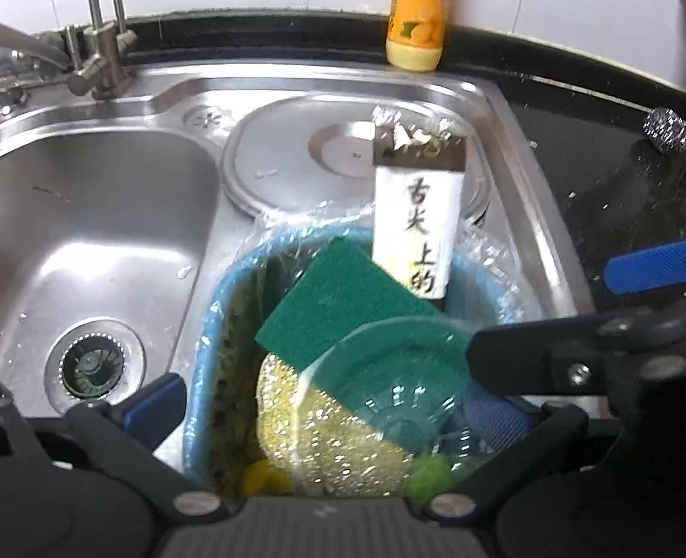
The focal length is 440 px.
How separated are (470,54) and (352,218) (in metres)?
0.29

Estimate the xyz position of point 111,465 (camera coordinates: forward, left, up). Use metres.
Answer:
(0.068, 0.042, -0.035)

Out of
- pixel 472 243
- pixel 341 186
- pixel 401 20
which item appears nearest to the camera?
pixel 472 243

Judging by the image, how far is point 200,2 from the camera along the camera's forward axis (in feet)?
1.26

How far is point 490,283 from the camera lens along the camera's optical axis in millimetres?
242

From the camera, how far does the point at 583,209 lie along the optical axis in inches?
11.48

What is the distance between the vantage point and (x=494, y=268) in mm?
243

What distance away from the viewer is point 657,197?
1.041 feet

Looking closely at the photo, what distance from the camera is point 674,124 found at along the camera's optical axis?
13.58 inches

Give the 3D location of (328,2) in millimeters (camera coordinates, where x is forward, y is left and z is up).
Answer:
(390, 12, 288)

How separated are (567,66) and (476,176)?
0.822 feet

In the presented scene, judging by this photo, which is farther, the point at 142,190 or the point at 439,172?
the point at 142,190

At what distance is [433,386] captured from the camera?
8.28 inches

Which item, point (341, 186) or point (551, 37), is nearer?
point (341, 186)

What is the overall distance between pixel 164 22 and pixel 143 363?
36.2 centimetres

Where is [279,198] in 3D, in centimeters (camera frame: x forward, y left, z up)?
(28.4, 4.2, 5.3)

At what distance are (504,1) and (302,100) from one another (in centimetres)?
24.9

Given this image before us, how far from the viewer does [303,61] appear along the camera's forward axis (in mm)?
388

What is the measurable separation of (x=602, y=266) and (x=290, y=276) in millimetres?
207

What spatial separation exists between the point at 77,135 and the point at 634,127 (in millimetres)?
590

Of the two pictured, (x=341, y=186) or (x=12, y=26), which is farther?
(x=12, y=26)

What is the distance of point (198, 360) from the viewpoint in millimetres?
208

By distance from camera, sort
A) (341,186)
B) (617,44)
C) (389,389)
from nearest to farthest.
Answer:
(389,389) < (341,186) < (617,44)
